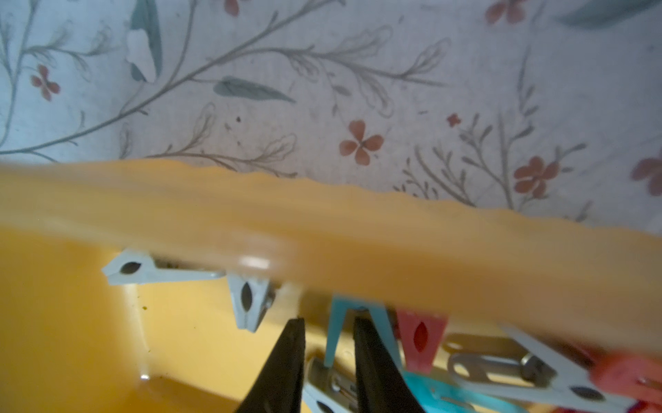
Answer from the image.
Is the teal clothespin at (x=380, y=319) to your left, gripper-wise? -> no
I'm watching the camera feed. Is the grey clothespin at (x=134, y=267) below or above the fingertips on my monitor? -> above
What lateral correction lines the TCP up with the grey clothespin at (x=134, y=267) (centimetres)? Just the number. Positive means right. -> -8
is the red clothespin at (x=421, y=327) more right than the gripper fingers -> yes
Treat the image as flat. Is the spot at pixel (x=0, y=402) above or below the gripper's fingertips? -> below
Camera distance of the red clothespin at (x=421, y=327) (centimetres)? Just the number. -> 9
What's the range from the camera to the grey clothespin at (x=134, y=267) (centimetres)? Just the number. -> 10
